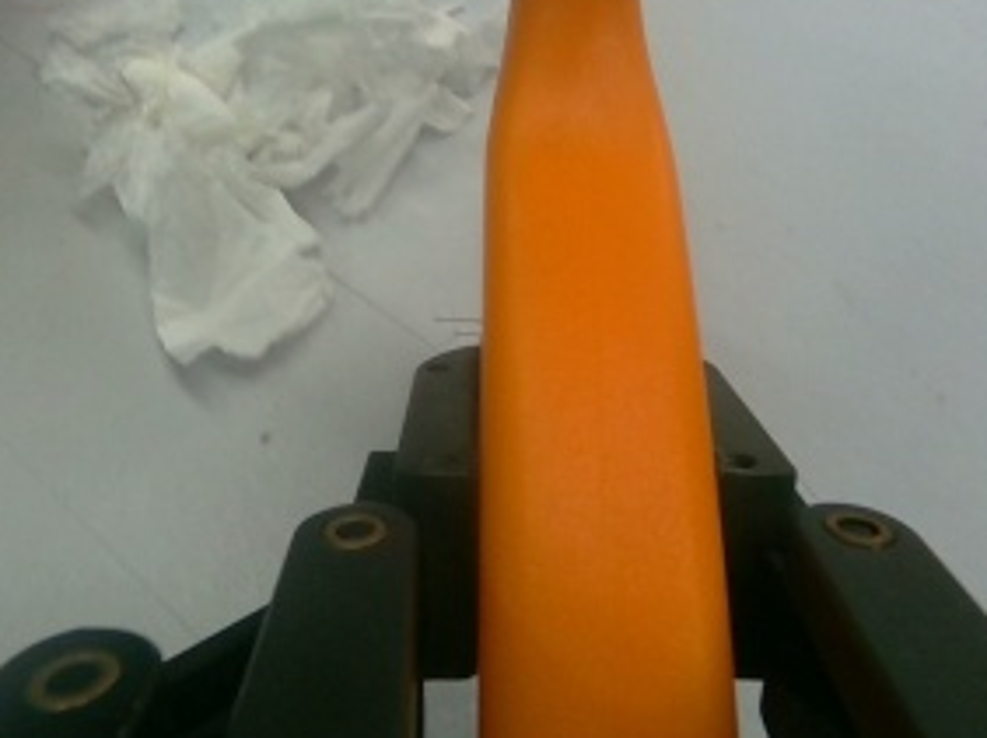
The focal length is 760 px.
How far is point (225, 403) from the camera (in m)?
0.20
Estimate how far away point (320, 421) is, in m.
0.20
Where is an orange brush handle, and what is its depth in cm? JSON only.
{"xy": [603, 641], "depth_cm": 6.7}
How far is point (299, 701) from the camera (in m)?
0.05
